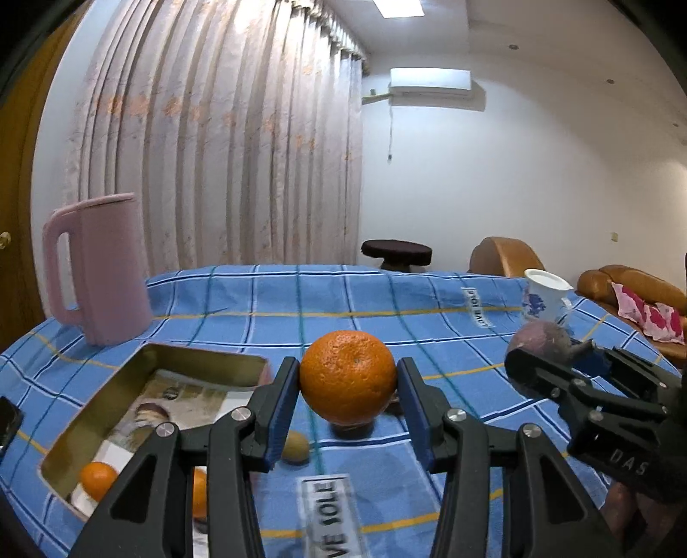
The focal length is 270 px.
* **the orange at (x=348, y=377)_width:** 1.8 inches
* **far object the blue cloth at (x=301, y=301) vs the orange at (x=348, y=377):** the blue cloth
